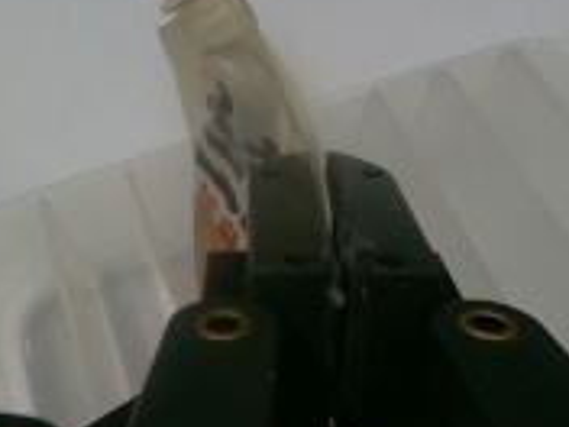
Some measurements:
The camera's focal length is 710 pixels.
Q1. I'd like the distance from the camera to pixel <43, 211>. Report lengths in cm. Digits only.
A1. 20.5

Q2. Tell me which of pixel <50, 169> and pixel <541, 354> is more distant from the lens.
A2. pixel <50, 169>

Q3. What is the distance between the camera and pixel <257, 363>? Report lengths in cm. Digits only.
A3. 6.8

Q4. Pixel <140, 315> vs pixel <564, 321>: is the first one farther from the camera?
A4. yep

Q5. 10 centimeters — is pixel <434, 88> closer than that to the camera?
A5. nope

